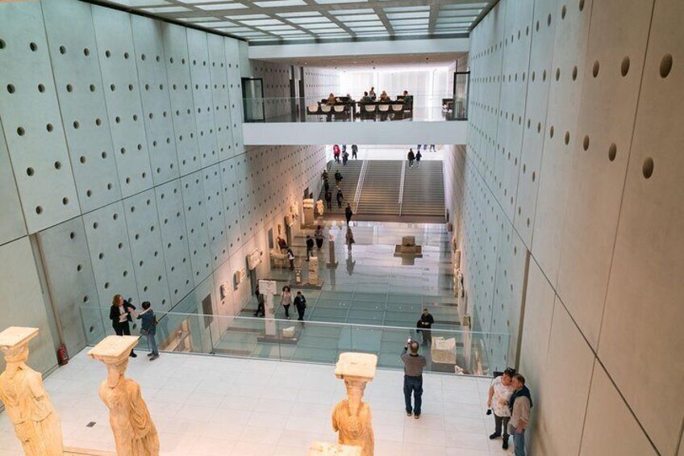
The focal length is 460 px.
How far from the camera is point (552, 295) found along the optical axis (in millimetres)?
5910

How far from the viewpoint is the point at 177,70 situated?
547 inches

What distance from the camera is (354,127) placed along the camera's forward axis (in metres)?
17.5

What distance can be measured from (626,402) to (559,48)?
14.8 feet

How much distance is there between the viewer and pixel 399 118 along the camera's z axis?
56.9 feet

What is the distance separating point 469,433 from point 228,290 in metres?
11.7

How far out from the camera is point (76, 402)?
8.12 metres

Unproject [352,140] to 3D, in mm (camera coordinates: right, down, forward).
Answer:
(388, -3351, 17625)

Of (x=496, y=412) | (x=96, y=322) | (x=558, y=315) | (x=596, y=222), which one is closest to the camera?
(x=596, y=222)

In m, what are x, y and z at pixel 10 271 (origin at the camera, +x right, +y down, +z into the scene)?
(-5.95, 0.78, 8.21)

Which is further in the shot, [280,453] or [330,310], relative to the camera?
[330,310]

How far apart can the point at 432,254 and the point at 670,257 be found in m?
18.8

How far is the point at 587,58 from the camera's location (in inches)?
198

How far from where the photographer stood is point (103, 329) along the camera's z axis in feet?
33.8

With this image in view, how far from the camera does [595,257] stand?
454 centimetres

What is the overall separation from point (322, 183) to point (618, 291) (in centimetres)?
3023

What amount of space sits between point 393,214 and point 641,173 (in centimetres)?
2594

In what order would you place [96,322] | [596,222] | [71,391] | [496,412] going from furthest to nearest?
[96,322], [71,391], [496,412], [596,222]

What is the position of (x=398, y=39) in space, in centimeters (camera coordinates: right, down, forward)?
(228, -766, 1859)

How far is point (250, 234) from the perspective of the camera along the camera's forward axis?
768 inches

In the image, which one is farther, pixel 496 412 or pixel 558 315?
pixel 496 412

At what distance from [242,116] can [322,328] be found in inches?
453

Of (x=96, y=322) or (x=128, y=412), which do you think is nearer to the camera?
(x=128, y=412)
